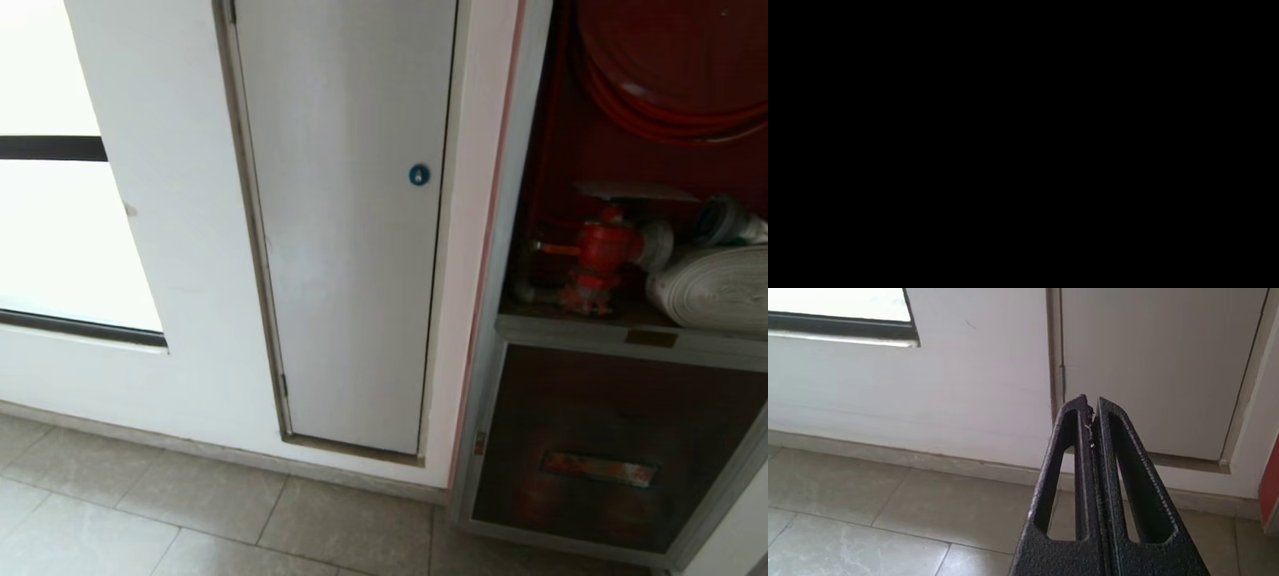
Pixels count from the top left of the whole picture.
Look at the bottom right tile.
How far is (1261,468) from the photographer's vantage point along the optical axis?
1.22 meters

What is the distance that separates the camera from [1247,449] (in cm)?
119.7

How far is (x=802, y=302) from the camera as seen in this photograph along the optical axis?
1415 mm

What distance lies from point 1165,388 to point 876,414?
3.218 feet

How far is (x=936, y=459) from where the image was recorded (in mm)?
1617

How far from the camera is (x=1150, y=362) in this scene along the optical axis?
3.773 ft

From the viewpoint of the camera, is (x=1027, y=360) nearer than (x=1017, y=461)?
Yes

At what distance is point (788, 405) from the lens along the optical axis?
166.6 centimetres

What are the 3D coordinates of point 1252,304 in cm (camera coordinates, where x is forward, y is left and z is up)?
(97.4, -53.4, 29.7)

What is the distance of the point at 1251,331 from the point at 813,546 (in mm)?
1444

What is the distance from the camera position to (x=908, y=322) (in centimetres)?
134.1

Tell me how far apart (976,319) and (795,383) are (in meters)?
0.79

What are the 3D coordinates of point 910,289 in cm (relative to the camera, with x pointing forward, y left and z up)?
(117.7, 29.8, 38.0)

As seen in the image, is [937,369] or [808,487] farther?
[808,487]

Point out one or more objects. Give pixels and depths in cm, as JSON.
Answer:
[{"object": "floor", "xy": [792, 531], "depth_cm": 151.6}]

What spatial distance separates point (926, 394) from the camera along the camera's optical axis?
1.42 metres

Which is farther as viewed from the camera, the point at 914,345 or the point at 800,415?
the point at 800,415

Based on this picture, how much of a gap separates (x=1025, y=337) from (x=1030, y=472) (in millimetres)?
525
